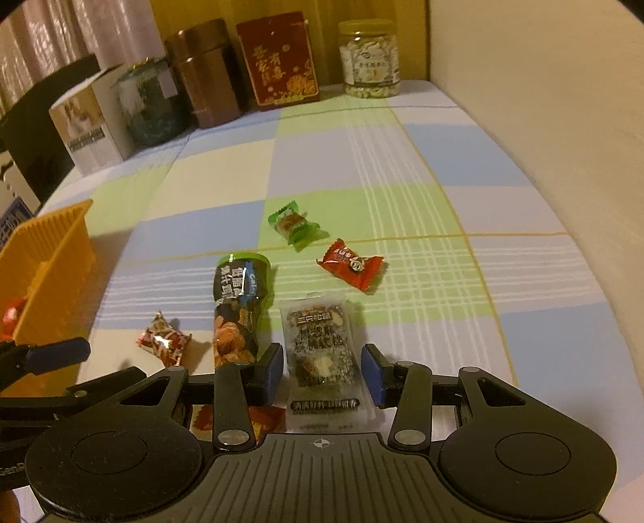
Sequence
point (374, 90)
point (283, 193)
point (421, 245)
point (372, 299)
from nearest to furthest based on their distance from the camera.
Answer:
point (372, 299) → point (421, 245) → point (283, 193) → point (374, 90)

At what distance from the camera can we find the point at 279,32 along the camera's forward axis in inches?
13.56

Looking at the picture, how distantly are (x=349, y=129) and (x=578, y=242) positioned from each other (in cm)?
31.2

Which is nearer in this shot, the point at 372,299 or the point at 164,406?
the point at 164,406

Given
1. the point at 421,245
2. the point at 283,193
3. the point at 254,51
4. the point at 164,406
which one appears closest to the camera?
the point at 164,406

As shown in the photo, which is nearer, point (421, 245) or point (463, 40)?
point (421, 245)

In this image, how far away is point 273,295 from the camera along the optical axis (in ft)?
0.72

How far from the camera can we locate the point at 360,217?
0.848ft

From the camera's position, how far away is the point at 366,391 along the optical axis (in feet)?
0.43

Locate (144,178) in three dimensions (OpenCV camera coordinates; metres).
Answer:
(-0.276, -0.154, 0.390)

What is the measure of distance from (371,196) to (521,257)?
0.485 ft

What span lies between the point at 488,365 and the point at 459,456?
13.9 cm

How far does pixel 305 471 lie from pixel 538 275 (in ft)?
0.76

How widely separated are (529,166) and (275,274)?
0.30 m

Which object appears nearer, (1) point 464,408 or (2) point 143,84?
(1) point 464,408

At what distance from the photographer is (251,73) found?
398 millimetres

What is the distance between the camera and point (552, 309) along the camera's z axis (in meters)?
0.17

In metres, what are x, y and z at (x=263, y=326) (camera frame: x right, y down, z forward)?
(-0.040, 0.034, 0.204)

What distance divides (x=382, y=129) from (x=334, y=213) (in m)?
0.18

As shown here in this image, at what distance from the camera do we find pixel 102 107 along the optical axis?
14.24 inches

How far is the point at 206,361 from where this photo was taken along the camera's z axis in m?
0.19

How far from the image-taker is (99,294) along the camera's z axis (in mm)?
251

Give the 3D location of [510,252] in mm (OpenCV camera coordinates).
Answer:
(155, -21, 212)
